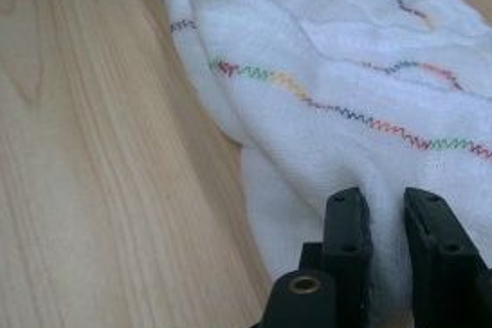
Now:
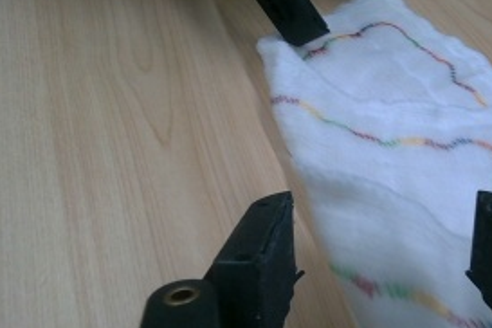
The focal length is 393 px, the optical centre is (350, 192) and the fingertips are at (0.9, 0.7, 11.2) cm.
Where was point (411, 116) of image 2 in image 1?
[346, 37]
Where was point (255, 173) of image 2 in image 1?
[151, 134]
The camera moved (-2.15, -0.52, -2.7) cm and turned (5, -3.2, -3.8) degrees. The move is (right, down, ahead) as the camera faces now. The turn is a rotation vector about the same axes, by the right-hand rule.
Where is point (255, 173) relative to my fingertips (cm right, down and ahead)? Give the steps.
In image 1: (151, 134)
Lens distortion: small
With the camera's turn undone = (151, 134) rotated by (-5, 3.2, 3.8) degrees = (183, 158)
Parallax in x = 183 − 255 = -72 px
Pixels from centre = 183 − 350 = -167 px
Depth = (focal length × move right − pixels from centre × move ahead) / parallax = (393 × (-2.15) − (-167) × (-2.7)) / (-72) = (-844.95 − 450.9) / (-72) = -1295.85 / (-72) = 18.0 cm
Right of the camera = (x − centre x) × depth / focal length = (255 − 350) × 18.0 / 393 = -4.4 cm
Down from the camera = (y − centre y) × depth / focal length = (173 − 192) × 18.0 / 393 = -0.9 cm
Offset = (right, down, depth) − fingertips = (-4.4, -0.9, 18.0) − (0.9, 0.7, 11.2) = (-5.3, -1.6, 6.8) cm
Between the fingers? no
